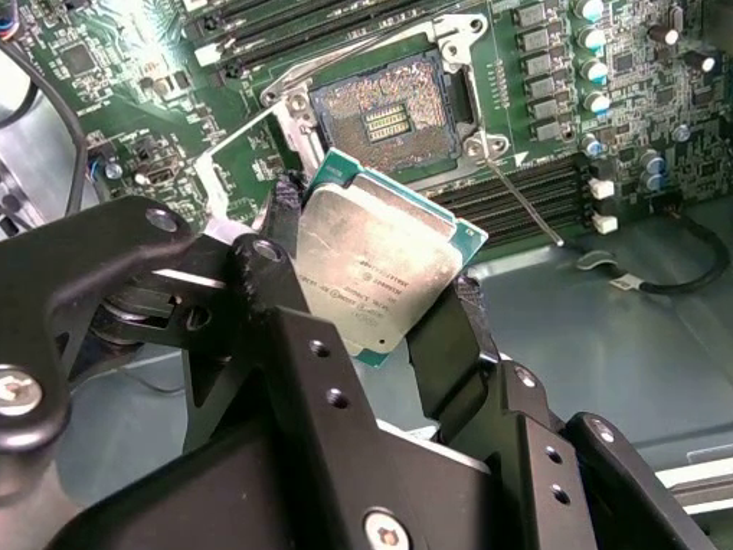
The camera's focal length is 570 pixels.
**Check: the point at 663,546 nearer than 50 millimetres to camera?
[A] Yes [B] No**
B

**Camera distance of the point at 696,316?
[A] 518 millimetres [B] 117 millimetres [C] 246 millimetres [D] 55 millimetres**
C

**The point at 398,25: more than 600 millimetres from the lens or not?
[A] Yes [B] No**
B

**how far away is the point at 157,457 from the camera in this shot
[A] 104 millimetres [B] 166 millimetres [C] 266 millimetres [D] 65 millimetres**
C

